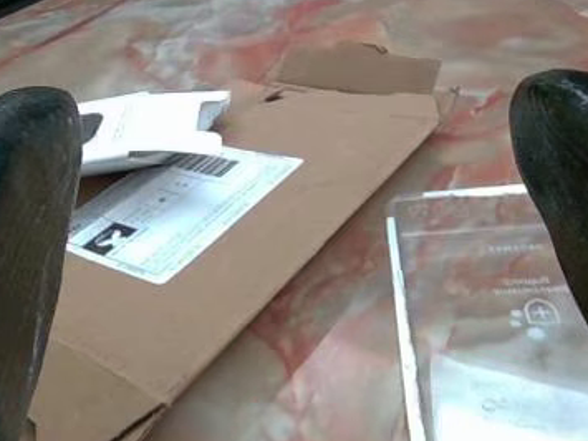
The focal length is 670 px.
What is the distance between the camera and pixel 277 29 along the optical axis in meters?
0.525

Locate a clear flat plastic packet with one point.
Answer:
(512, 315)

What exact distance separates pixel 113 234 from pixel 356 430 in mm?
140

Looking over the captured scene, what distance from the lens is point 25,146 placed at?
0.072m

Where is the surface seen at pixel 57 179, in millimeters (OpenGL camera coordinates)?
(-31, 5, -85)

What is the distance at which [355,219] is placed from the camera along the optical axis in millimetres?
300

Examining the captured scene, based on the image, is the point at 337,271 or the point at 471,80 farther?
the point at 471,80

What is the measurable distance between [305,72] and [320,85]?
0.017 metres

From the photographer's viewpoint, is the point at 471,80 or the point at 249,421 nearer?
the point at 249,421

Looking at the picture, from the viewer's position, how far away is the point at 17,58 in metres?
0.574

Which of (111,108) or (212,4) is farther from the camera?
(212,4)

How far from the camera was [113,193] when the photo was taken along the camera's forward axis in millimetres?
328

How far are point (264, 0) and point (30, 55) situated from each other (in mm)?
217

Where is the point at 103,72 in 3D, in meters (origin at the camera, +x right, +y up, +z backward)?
(-0.149, 0.115, -0.505)

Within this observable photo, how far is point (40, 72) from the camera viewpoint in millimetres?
531

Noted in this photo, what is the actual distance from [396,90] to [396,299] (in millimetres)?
157

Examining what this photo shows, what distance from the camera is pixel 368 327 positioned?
0.825 ft

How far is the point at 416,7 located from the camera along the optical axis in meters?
0.517
